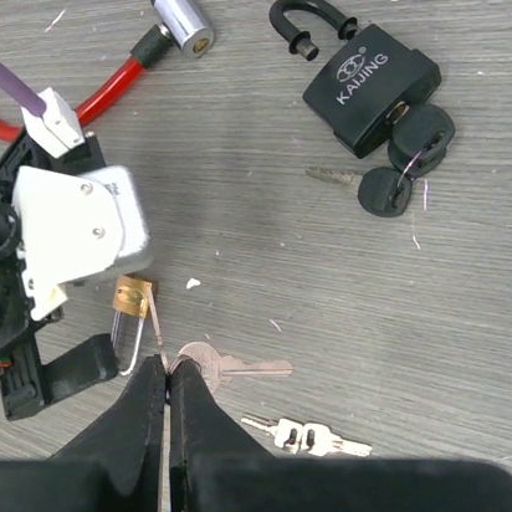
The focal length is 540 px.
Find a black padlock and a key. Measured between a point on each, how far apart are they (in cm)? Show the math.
Black padlock: at (379, 77), depth: about 27.7 cm
Key: at (423, 129), depth: about 27.2 cm
Difference across the image: about 3.5 cm
Depth difference = 27.7 - 27.2 = 0.5 cm
Total distance = sqrt(difference across the image^2 + depth difference^2) = sqrt(3.5^2 + 0.5^2) = 3.5 cm
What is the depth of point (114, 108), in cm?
39.5
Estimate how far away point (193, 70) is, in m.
0.36
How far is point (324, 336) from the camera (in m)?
0.33
